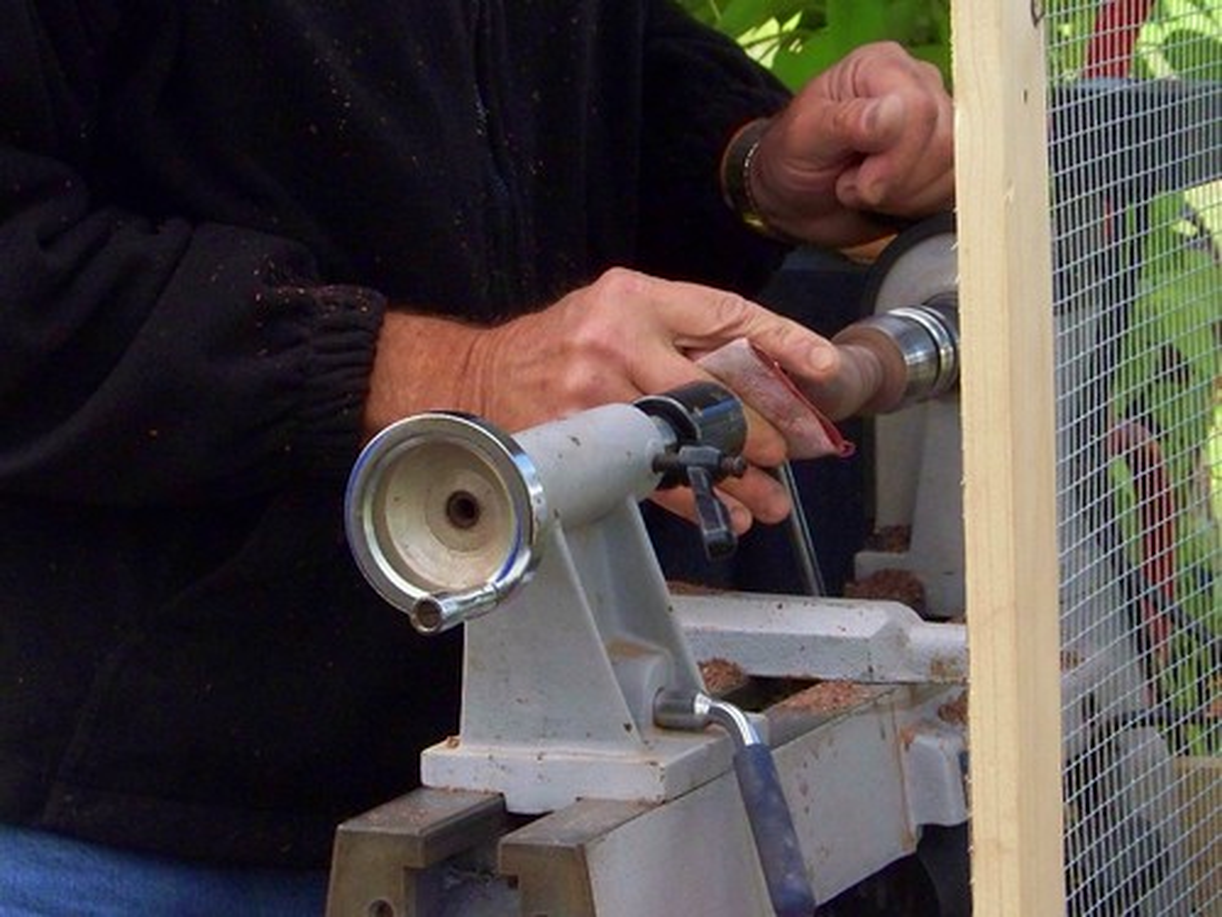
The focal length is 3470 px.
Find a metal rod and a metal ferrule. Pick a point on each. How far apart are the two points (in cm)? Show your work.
Metal rod: at (802, 536), depth ≈ 188.0 cm
Metal ferrule: at (917, 346), depth ≈ 172.0 cm
Gap across the image ≈ 10.9 cm
Depth gap = 188.0 - 172.0 = 16.0 cm
Distance = sqrt(gap across the image^2 + depth gap^2) = sqrt(10.9^2 + 16.0^2) = 19.4 cm
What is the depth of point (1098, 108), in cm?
154.1
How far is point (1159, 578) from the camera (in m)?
1.685
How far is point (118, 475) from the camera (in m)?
1.711
